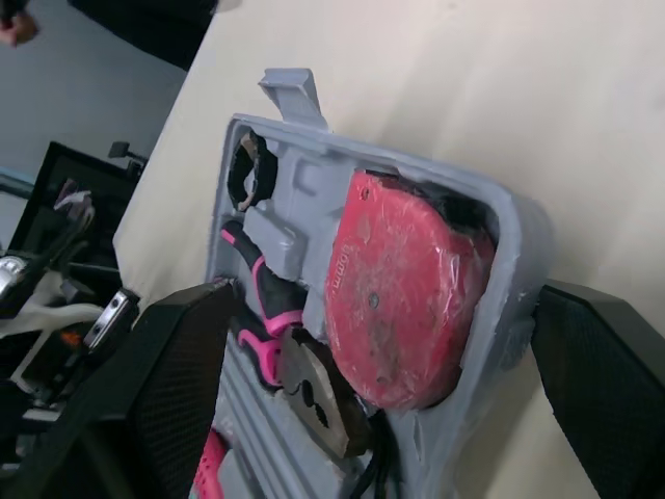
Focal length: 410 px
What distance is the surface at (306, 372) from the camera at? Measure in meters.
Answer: Maybe 0.152 meters.
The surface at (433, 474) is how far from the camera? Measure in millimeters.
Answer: Roughly 96 millimeters from the viewpoint.
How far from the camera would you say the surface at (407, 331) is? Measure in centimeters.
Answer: 9.8 centimeters.
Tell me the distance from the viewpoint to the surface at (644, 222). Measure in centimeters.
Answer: 9.8 centimeters from the camera.
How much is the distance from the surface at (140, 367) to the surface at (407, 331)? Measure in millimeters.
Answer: Close to 60 millimeters.
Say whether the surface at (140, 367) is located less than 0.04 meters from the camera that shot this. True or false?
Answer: false
